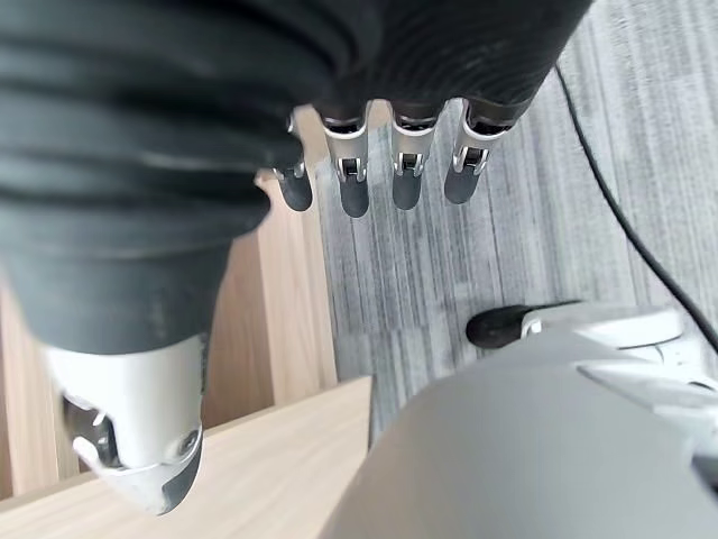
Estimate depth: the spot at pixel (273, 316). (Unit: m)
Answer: Close to 0.722 metres.
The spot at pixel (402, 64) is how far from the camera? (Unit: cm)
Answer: It's roughly 6.5 centimetres from the lens.
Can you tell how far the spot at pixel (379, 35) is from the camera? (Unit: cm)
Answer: Looks like 5.6 centimetres.
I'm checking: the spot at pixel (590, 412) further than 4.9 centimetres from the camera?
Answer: yes
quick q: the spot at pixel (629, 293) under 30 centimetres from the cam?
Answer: no
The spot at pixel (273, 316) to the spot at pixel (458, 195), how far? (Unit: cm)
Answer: Around 59.1 centimetres, point to point.
